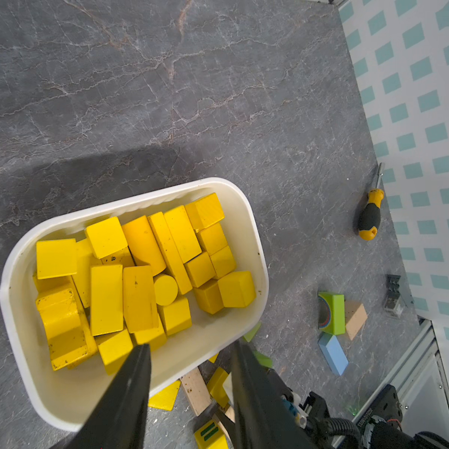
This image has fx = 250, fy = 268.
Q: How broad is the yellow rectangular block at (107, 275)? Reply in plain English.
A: For the yellow rectangular block at (107, 275), the width is 1.2 in.
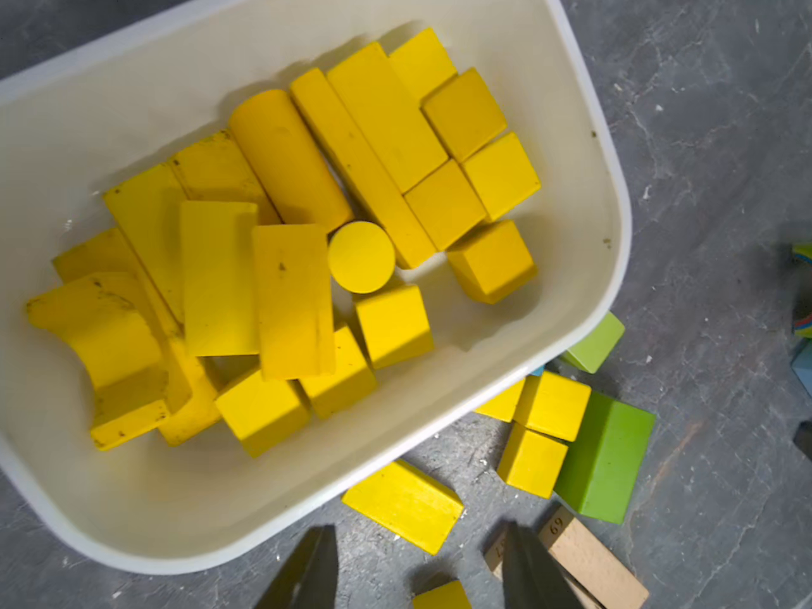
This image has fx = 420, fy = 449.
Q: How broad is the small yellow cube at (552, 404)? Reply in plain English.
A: For the small yellow cube at (552, 404), the width is 1.3 in.
